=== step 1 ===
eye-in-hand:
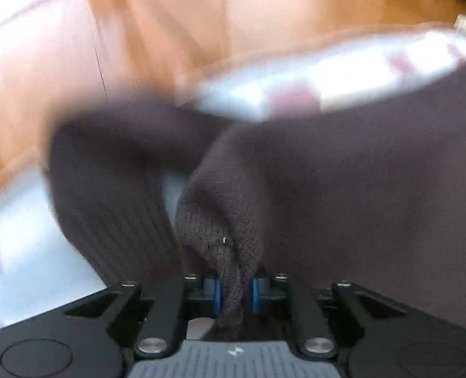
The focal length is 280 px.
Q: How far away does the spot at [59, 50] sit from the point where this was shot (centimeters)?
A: Approx. 41.7 cm.
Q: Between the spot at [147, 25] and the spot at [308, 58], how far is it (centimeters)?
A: Approx. 28.1 cm.
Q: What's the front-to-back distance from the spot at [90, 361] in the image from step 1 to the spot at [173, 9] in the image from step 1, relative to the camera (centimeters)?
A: Approx. 39.1 cm.
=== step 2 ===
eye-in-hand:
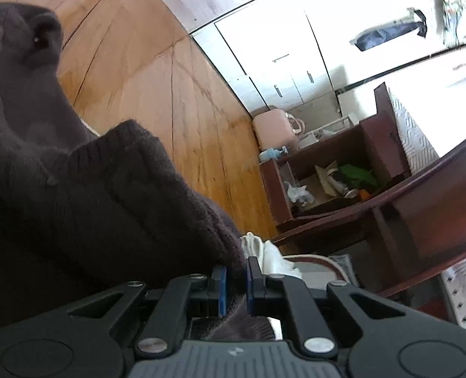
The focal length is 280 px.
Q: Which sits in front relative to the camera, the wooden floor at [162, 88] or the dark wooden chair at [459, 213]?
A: The wooden floor.
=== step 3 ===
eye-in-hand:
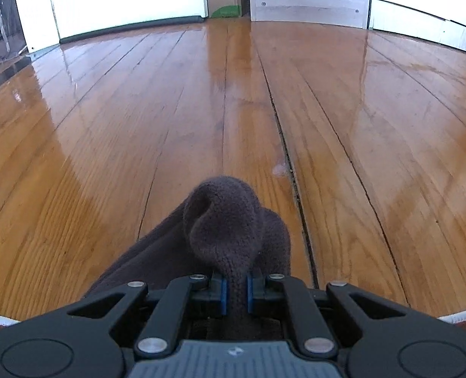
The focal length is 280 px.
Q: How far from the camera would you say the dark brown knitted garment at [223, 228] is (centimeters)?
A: Approx. 12.7 cm.
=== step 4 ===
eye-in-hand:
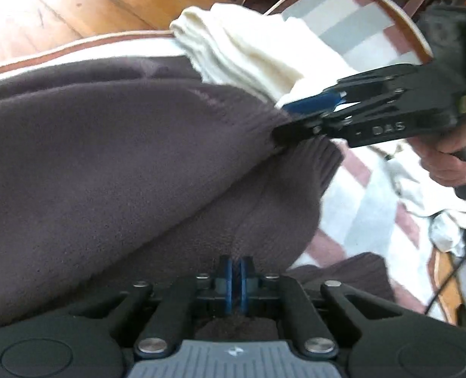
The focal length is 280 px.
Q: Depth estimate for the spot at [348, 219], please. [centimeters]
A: Approx. 31.0 cm.
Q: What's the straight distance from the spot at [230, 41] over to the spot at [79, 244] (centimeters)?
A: Approx. 32.1 cm.
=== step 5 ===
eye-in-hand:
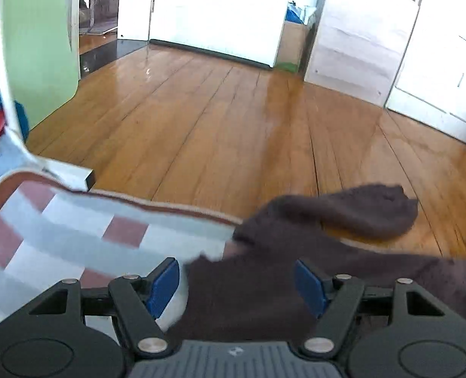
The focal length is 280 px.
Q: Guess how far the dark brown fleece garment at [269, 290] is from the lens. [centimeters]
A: Approx. 41.4 cm.
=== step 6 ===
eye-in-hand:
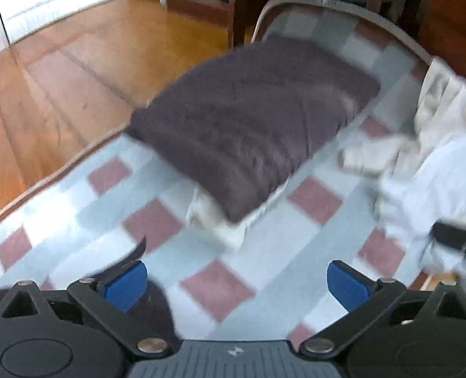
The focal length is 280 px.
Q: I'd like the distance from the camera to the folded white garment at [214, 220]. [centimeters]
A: Approx. 32.9 cm.
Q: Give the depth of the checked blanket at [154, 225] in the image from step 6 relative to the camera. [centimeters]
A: Approx. 38.4 cm.
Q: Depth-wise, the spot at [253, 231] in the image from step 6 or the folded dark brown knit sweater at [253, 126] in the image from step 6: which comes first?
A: The folded dark brown knit sweater at [253, 126] in the image from step 6.
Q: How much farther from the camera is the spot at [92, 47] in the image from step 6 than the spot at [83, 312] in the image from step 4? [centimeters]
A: 66.6 cm.
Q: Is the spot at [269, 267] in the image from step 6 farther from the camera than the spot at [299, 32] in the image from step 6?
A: No.
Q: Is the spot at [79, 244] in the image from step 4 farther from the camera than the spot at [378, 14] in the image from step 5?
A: No.
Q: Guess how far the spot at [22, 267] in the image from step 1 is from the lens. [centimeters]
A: Approx. 19.5 cm.
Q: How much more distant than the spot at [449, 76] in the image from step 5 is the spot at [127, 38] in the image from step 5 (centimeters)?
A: Approx. 47.0 cm.
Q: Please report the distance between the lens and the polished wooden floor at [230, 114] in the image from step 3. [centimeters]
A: Approx. 36.1 cm.
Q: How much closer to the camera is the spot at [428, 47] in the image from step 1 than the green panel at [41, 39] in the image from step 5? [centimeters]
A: 24.4 cm.
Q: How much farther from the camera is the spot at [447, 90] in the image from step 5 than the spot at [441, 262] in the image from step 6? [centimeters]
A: 80.1 cm.
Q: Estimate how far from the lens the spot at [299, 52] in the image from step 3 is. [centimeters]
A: Approx. 56.0 cm.
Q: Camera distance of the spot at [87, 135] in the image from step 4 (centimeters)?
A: Approx. 14.3 cm.
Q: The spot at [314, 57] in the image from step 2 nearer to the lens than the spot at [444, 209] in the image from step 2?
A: No.
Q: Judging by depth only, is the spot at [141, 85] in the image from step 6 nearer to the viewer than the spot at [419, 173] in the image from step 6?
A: No.
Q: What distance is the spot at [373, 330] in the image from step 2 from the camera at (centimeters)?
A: Approx. 6.0 cm.
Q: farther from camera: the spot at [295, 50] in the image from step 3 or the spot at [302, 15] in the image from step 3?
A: The spot at [302, 15] in the image from step 3.
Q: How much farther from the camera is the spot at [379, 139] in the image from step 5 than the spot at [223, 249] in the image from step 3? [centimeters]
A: 84.8 cm.
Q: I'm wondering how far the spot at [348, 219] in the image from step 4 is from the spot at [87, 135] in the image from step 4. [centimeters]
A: Approx. 28.1 cm.
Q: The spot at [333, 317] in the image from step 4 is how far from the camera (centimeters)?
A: Approx. 7.9 cm.
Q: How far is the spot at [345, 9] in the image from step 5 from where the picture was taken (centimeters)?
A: Approx. 108.4 cm.
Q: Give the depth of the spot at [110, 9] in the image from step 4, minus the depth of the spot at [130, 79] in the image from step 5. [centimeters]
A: -64.6 cm.
